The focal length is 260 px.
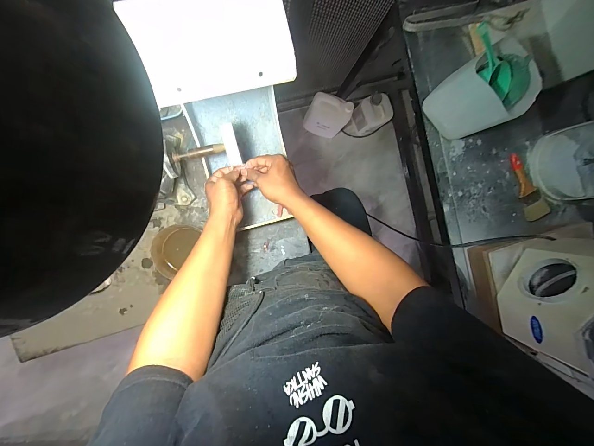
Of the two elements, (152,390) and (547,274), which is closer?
(152,390)

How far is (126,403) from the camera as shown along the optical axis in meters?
0.271

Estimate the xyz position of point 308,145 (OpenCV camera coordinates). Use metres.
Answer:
(0.060, -0.410, 1.380)

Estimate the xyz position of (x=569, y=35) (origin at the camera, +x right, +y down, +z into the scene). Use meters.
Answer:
(0.664, -0.455, 0.635)

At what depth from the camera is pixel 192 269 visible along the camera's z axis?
1.339 ft

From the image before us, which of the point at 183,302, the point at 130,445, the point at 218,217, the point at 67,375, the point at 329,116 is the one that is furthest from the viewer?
the point at 67,375

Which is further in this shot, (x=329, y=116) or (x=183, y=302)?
(x=329, y=116)

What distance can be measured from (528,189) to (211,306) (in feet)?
2.893

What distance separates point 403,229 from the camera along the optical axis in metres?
1.435

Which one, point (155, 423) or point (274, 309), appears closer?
point (155, 423)

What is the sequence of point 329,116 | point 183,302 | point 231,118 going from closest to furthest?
point 183,302
point 231,118
point 329,116

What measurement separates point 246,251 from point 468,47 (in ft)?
2.591

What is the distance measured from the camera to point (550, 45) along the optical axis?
67.5cm

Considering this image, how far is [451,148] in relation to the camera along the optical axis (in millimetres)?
718

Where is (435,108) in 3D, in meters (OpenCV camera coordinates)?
(0.354, -0.293, 0.669)

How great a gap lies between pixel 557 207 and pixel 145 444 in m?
1.078

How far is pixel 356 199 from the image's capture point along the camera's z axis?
79.3 cm

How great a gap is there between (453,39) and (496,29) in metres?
0.099

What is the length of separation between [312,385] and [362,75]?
104.6cm

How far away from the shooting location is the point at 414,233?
4.629ft

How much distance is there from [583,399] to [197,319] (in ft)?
1.373

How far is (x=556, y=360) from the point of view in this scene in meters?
0.569

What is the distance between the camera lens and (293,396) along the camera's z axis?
0.243 m
